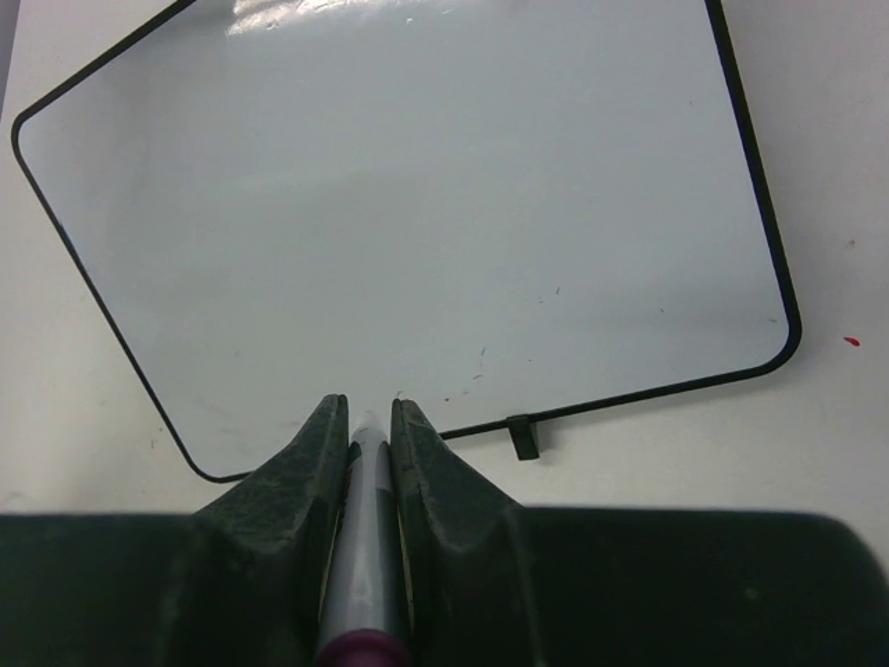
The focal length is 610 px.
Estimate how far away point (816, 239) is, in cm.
32.8
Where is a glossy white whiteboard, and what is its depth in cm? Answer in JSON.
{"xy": [395, 198], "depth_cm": 33.9}
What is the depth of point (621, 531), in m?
0.033
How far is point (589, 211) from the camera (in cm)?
31.4
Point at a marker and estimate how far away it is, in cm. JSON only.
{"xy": [361, 621], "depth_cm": 7.0}
